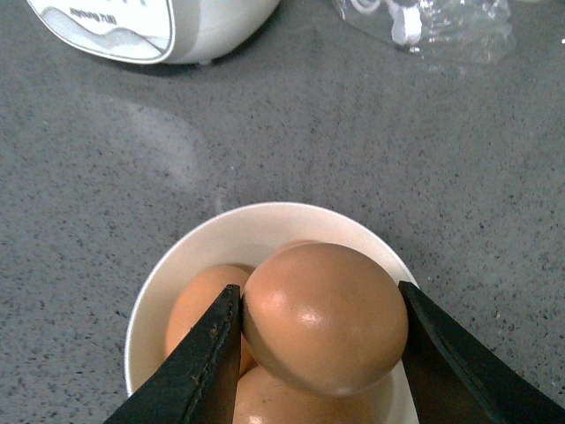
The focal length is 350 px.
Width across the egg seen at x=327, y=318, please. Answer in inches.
1.6
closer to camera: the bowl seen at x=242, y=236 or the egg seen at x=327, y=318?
egg
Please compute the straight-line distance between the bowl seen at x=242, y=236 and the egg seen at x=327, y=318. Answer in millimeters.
95
